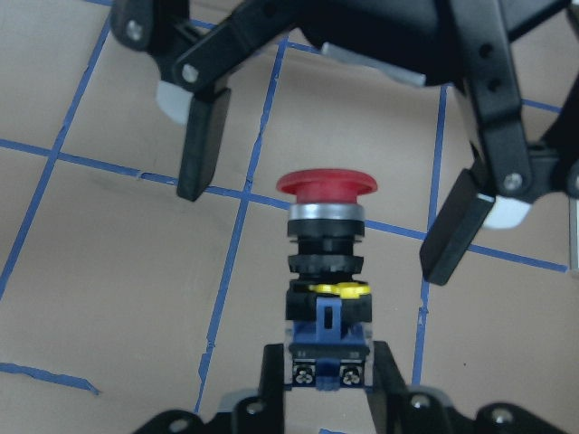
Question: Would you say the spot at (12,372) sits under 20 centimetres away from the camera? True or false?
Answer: False.

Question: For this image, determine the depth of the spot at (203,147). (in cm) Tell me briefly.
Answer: Depth: 15.2 centimetres.

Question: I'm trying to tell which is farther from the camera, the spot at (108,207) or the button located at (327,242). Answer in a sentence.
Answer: The spot at (108,207) lies farther out.

